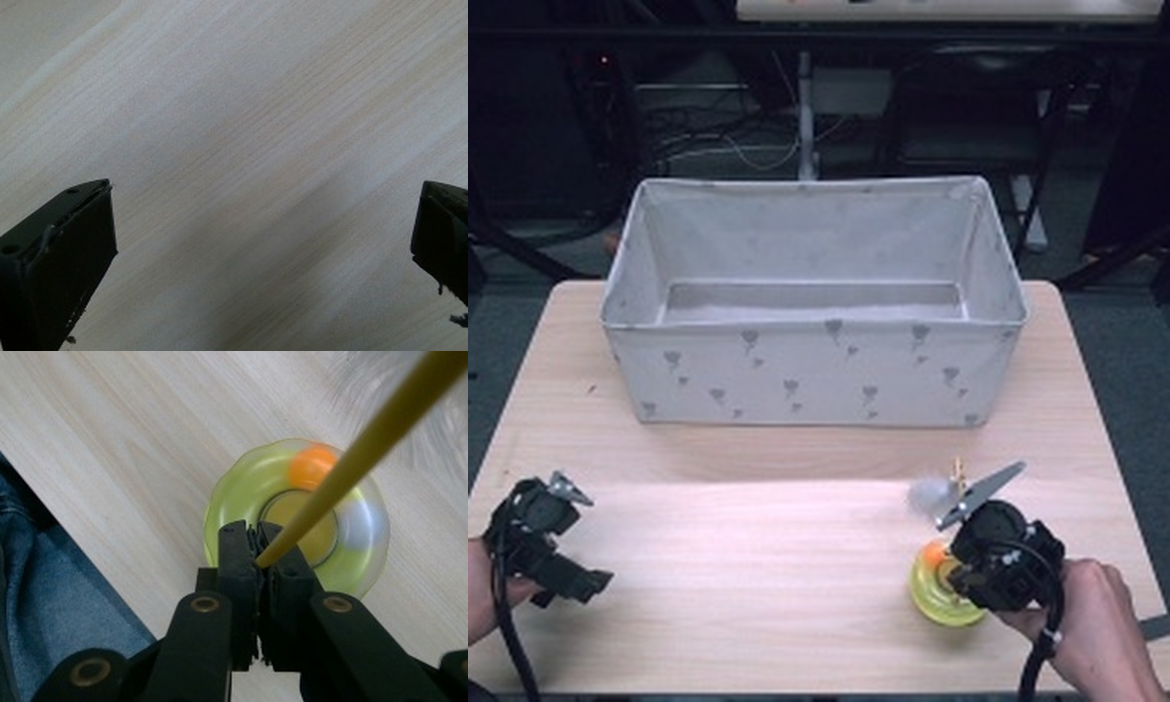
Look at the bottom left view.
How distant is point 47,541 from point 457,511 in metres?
0.29

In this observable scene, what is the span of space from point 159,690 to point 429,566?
20.6 cm

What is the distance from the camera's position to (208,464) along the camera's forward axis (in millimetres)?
213

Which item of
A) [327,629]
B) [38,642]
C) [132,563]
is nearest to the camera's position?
[327,629]

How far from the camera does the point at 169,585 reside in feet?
0.68

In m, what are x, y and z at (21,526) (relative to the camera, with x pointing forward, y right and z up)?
(0.256, -0.162, 0.000)

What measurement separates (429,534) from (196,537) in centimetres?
14.1

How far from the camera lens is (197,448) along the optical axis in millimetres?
213

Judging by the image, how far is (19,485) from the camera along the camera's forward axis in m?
0.27

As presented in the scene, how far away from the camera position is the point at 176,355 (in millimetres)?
217

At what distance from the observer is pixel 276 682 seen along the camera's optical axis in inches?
8.07

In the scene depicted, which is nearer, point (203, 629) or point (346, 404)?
point (203, 629)

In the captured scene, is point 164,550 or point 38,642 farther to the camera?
point 38,642

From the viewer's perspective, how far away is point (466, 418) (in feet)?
0.71

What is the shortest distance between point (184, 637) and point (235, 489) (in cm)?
10.7

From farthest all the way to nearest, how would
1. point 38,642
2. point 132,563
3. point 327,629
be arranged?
point 38,642 → point 132,563 → point 327,629

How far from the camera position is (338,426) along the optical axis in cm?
21.6

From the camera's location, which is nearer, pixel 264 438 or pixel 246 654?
pixel 246 654

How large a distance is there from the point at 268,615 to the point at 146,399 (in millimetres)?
177

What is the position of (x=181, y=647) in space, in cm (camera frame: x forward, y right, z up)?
(6.0, -0.9, -2.1)

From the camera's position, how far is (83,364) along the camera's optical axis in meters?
0.22

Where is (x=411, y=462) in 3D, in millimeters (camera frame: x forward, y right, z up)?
(215, 109, 39)

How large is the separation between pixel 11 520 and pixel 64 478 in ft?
0.24
